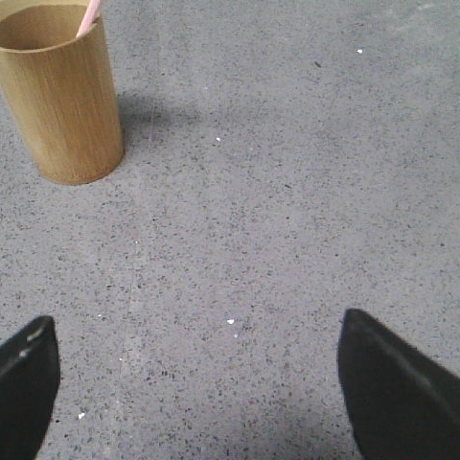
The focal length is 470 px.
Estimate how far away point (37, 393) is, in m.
0.100
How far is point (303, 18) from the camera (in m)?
0.557
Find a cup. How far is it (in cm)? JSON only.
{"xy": [53, 74], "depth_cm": 30.8}
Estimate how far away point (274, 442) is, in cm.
28.2
